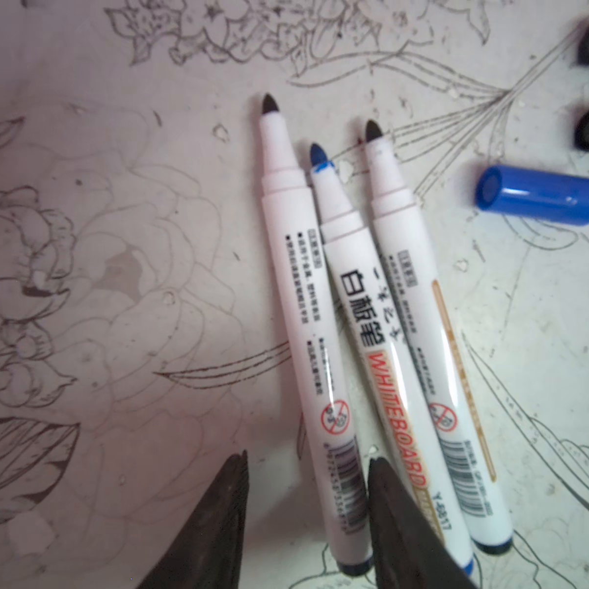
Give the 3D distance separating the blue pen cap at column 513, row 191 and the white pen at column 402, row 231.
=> Close to 35 millimeters.
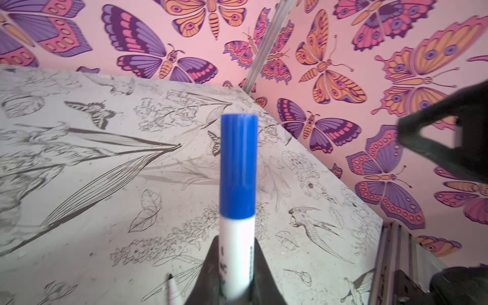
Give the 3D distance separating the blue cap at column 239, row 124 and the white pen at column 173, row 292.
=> Close to 229 millimeters.
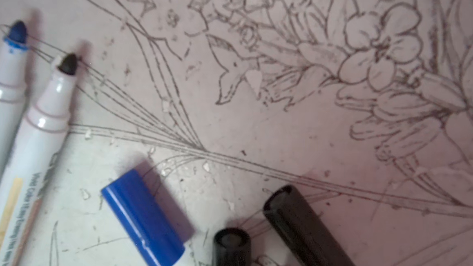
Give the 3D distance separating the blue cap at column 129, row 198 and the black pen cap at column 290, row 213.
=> Close to 53 millimeters.
